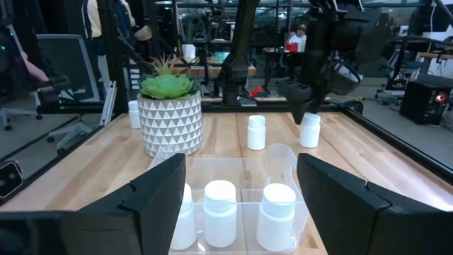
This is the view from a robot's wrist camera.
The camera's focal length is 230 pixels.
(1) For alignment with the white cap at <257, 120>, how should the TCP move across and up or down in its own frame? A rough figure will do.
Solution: 6 cm right, then 10 cm down
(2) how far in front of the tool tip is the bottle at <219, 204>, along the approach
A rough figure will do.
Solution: 11 cm
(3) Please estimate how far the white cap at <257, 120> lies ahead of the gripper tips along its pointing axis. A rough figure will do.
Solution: 38 cm
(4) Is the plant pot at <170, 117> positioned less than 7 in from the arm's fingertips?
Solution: No
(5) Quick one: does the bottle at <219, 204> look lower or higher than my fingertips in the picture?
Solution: Lower
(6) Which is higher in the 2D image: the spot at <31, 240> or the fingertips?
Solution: The fingertips
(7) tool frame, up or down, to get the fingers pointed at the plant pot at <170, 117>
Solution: Down
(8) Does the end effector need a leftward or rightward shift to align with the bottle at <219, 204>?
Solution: Left
